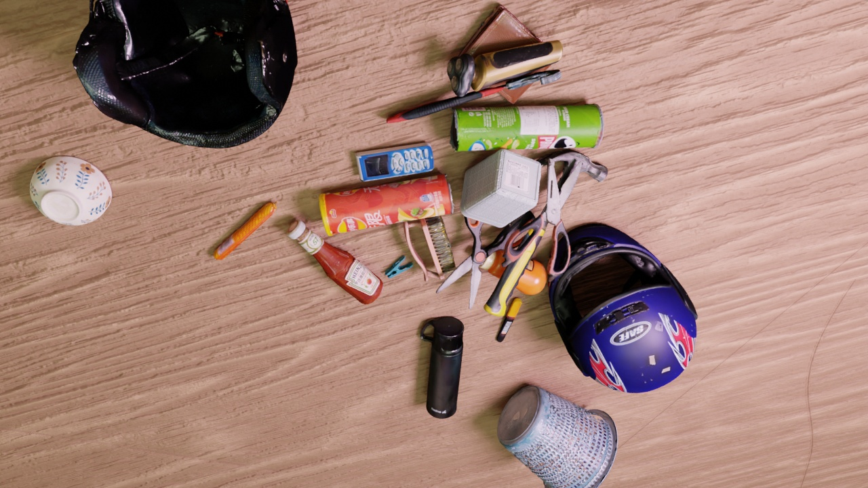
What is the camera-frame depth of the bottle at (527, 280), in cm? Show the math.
Opposite edges: (490, 254), (545, 285)
Physical size parallel to the image plane: about 11.8 cm
Size in the image = sqrt((545 - 490)^2 + (285 - 254)^2) = 63 px
Focal length: about 620 px
Depth = focal length * physical size / size in the image = 620 * 11.8 / 63 = 116.1 cm
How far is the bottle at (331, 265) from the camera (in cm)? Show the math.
Opposite edges: (290, 225), (378, 297)
Physical size parallel to the image plane: about 20.1 cm
Size in the image = sqrt((378 - 290)^2 + (297 - 225)^2) = 114 px
Depth = focal length * physical size / size in the image = 620 * 20.1 / 114 = 109.3 cm
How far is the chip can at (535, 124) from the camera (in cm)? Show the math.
Opposite edges: (451, 129), (603, 125)
Physical size parallel to the image plane: about 24.0 cm
Size in the image = sqrt((603 - 451)^2 + (129 - 125)^2) = 152 px
Depth = focal length * physical size / size in the image = 620 * 24.0 / 152 = 97.9 cm
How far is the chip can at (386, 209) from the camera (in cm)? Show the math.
Opposite edges: (321, 216), (450, 192)
Physical size parallel to the image plane: about 22.0 cm
Size in the image = sqrt((450 - 321)^2 + (216 - 192)^2) = 131 px
Depth = focal length * physical size / size in the image = 620 * 22.0 / 131 = 104.1 cm
